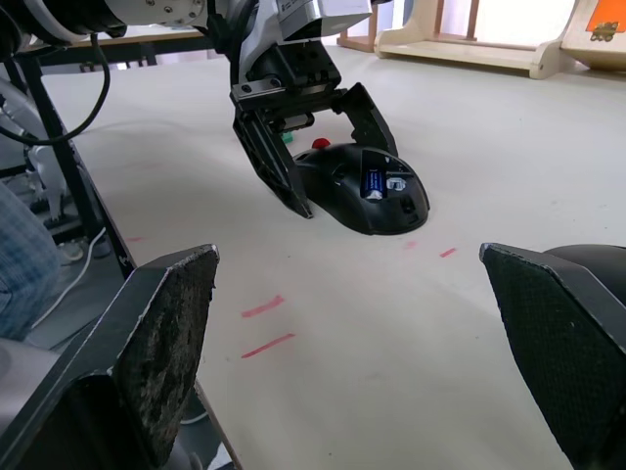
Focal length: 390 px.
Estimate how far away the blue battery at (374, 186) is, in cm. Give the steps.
Real span ≈ 1.8 cm
Endpoints: (374, 169), (374, 199)
Span in pixels = 199 - 169 = 30 px
Distance from the camera = focal length * real span / span in pixels = 390 * 1.8 / 30 = 23.4 cm
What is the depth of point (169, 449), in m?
0.070
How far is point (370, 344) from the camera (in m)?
0.153
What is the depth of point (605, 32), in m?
0.562
